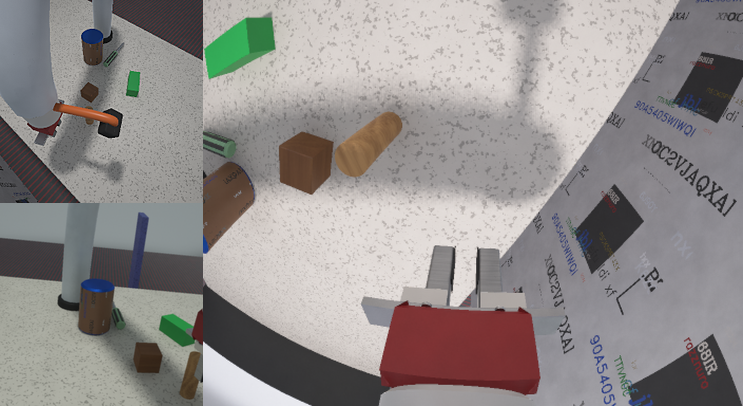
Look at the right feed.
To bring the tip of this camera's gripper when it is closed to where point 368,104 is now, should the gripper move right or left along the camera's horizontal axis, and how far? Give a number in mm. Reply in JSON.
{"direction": "left", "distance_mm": 90}

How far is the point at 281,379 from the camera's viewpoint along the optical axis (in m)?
0.436

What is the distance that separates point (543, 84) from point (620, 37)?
8.5 centimetres

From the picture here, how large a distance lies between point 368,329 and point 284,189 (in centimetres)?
31.0

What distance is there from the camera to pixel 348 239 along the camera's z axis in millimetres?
294

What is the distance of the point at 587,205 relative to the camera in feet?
1.974

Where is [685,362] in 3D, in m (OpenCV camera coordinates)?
(0.292, 0.219, 0.214)

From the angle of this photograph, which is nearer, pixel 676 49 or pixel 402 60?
pixel 402 60

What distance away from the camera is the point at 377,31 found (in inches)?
6.64

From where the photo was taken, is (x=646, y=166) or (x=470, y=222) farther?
(x=646, y=166)

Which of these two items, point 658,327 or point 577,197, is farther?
point 577,197

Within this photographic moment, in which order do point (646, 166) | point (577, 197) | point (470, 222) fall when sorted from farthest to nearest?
1. point (577, 197)
2. point (646, 166)
3. point (470, 222)

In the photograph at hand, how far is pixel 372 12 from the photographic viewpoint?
15.9 centimetres

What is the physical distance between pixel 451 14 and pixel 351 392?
0.833m

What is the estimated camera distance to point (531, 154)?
0.746 ft

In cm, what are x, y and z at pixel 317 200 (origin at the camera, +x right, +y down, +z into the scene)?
(-18.3, -0.3, 26.3)

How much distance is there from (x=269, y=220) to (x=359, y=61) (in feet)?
0.870

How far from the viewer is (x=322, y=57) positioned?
17.8 centimetres

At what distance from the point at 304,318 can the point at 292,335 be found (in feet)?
0.613

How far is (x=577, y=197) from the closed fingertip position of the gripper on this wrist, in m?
0.572

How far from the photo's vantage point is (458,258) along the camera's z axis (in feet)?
0.990

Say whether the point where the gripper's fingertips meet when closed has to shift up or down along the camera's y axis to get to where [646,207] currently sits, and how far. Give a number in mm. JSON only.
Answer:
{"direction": "up", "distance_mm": 24}

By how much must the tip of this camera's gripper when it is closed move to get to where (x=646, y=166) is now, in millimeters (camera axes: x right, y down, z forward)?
(370, -110, 286)

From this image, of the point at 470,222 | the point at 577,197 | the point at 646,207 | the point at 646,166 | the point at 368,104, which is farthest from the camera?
the point at 577,197

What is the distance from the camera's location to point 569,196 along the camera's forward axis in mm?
697

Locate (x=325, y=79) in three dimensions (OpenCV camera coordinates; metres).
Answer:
(-0.135, -0.113, 0.190)

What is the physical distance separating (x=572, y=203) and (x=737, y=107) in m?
0.489
